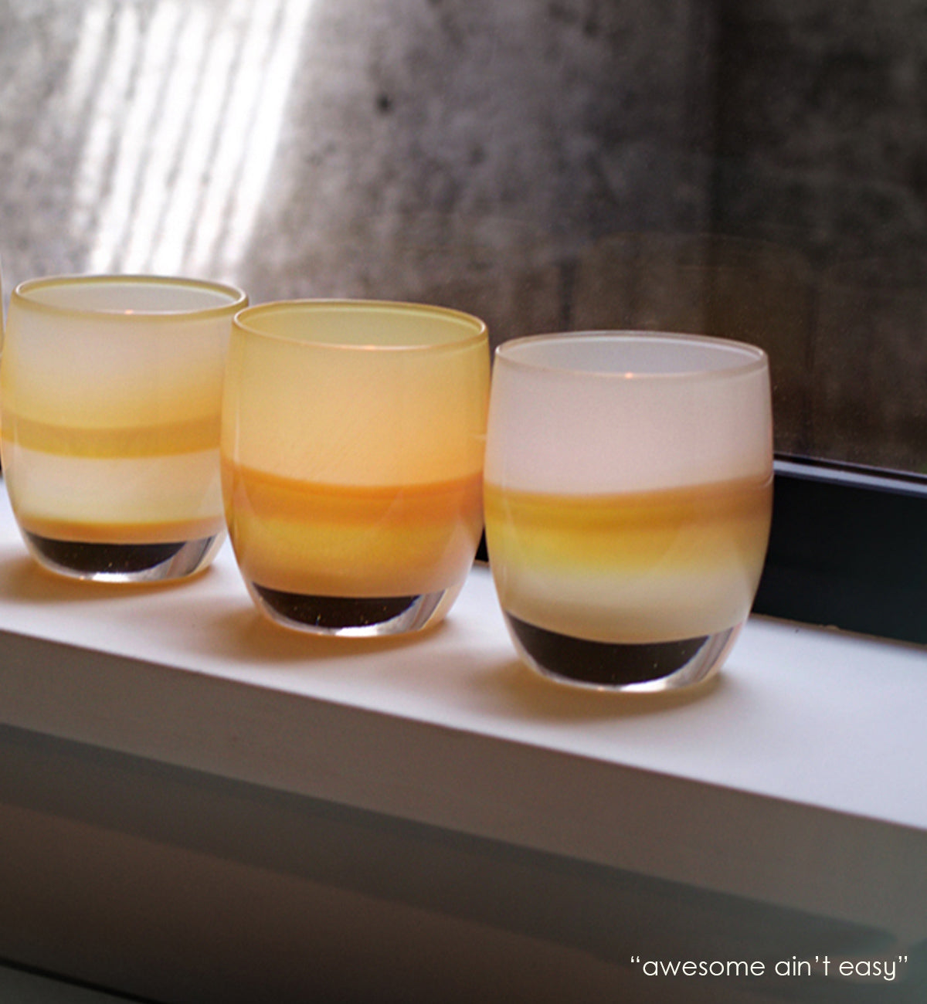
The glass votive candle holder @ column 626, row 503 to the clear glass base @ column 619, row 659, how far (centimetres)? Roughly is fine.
4 centimetres
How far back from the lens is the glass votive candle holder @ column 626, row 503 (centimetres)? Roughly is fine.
41 centimetres
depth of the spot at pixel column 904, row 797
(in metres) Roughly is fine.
0.41 metres
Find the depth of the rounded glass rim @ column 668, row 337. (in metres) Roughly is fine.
0.45 metres
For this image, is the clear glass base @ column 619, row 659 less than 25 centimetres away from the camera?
no
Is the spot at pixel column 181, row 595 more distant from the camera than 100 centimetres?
no
